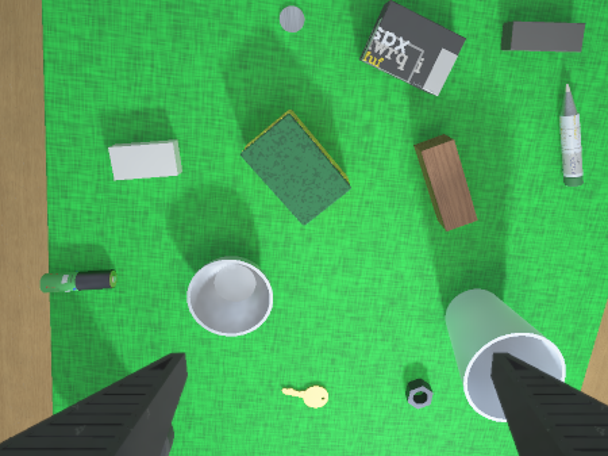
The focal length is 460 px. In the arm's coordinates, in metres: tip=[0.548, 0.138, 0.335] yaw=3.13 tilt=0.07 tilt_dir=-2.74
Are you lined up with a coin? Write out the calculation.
Coin: at (292, 19)
Spot straight below the gripper: (317, 158)
Error right in the picture ≈ -0.019 m
Error up in the picture ≈ 0.119 m
Picture right, in the arm's axes = (cos(yaw), sin(yaw)) = (cos(3.13), sin(3.13)) = (-1.000, 0.012)
Picture up, in the arm's axes = (-sin(yaw), cos(yaw)) = (-0.012, -1.000)
Move = error right * picture right + error up * picture up = -0.019 * (-1.000, 0.012) + 0.119 * (-0.012, -1.000) = (0.018, -0.119) m
Goal = tip + move = (0.548, 0.138) + (0.018, -0.119) = (0.566, 0.019) m
Length of the move = sqrt(0.018^2 + (-0.119)^2) = 0.120 m
Lined up (within 0.02 m)? 0.120 >= 0.02, so no
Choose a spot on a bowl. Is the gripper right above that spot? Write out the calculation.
Bowl: at (230, 297)
Spot straight below the gripper: (317, 158)
Error right in the picture ≈ -0.090 m
Error up in the picture ≈ -0.149 m
Picture right, in the arm's axes = (cos(yaw), sin(yaw)) = (cos(3.13), sin(3.13)) = (-1.000, 0.012)
Picture up, in the arm's axes = (-sin(yaw), cos(yaw)) = (-0.012, -1.000)
Move = error right * picture right + error up * picture up = -0.090 * (-1.000, 0.012) + (-0.149) * (-0.012, -1.000) = (0.092, 0.148) m
Goal = tip + move = (0.548, 0.138) + (0.092, 0.148) = (0.640, 0.286) m
Length of the move = sqrt(0.092^2 + 0.148^2) = 0.174 m
Lined up (within 0.02 m)? 0.174 >= 0.02, so no
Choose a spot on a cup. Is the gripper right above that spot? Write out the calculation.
Cup: at (485, 326)
Spot straight below the gripper: (317, 158)
Error right in the picture ≈ 0.146 m
Error up in the picture ≈ -0.147 m
Picture right, in the arm's axes = (cos(yaw), sin(yaw)) = (cos(3.13), sin(3.13)) = (-1.000, 0.012)
Picture up, in the arm's axes = (-sin(yaw), cos(yaw)) = (-0.012, -1.000)
Move = error right * picture right + error up * picture up = 0.146 * (-1.000, 0.012) + (-0.147) * (-0.012, -1.000) = (-0.144, 0.149) m
Goal = tip + move = (0.548, 0.138) + (-0.144, 0.149) = (0.404, 0.287) m
Length of the move = sqrt((-0.144)^2 + 0.149^2) = 0.207 m
Lined up (within 0.02 m)? 0.207 >= 0.02, so no
